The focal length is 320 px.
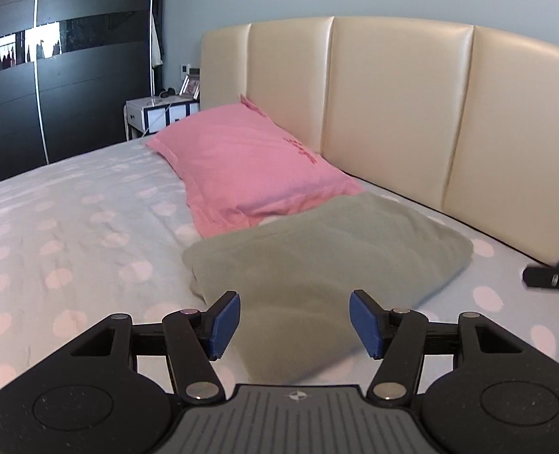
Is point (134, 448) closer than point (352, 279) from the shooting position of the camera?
Yes

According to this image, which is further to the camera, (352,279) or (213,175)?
(213,175)

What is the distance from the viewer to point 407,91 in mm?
756

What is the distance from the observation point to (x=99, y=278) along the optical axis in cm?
56.3

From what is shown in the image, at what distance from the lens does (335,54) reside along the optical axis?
901 millimetres

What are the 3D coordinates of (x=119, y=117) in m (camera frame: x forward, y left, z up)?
(2.067, 1.196, 0.801)

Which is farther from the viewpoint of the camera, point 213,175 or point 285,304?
point 213,175

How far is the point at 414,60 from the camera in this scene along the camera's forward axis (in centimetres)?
70.1

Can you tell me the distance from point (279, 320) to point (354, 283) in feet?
0.446

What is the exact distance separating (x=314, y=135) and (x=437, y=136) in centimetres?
47.6

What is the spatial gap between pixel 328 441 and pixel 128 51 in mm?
2544

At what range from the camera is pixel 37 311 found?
463 millimetres

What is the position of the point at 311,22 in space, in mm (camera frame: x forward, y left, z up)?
(926, -101, 694)

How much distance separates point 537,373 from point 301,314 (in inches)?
14.43

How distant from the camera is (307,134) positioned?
3.716 ft

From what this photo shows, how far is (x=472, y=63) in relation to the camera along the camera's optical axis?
58.0 cm

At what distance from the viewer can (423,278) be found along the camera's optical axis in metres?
0.495

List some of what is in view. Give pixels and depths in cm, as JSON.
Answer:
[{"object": "pink pillow", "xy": [248, 163], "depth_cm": 84.4}, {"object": "bed", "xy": [60, 244], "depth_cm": 65.9}, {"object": "headboard", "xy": [402, 107], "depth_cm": 79.0}]
